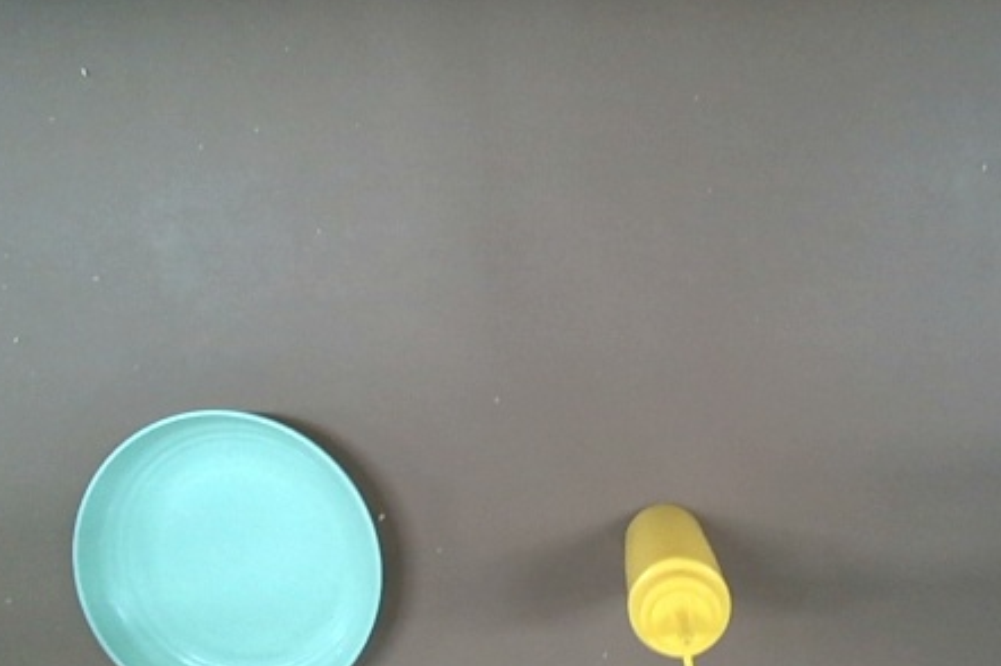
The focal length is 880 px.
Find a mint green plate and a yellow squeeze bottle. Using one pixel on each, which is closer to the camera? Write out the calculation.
Mint green plate: at (227, 556), depth ≈ 56.3 cm
Yellow squeeze bottle: at (671, 567), depth ≈ 41.3 cm
Depths: 41.3 < 56.3
Answer: yellow squeeze bottle
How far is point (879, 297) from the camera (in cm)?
52.1
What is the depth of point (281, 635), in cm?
56.7
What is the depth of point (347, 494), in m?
0.54
